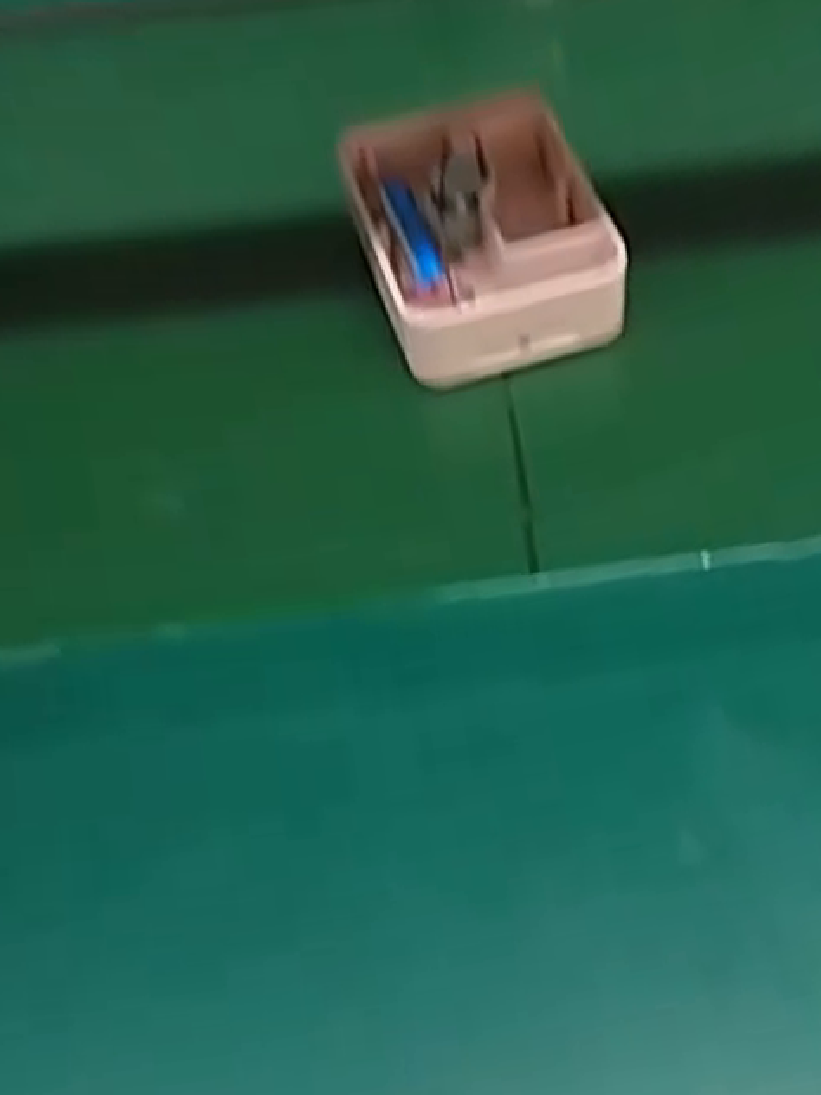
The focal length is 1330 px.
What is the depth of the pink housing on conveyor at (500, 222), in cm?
58.6
